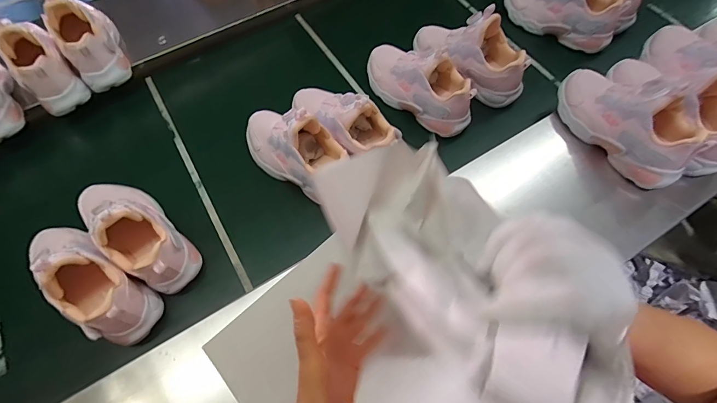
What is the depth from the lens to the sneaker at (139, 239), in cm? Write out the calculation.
Edge pixels: (87, 186), (186, 285)
True size across the line of sight ≈ 19.1 cm
Size in the image = √((186 − 87)² + (285 − 186)²) = 140 px
Focal length ≈ 370 px
Depth = focal length × true size ÷ size in the image = 370 × 19.1 ÷ 140 = 50.5 cm
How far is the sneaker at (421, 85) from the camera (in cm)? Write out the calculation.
Edge pixels: (369, 55), (471, 120)
True size across the line of sight ≈ 20.5 cm
Size in the image = √((471 − 369)² + (120 − 55)²) = 121 px
Depth = focal length × true size ÷ size in the image = 370 × 20.5 ÷ 121 = 62.7 cm
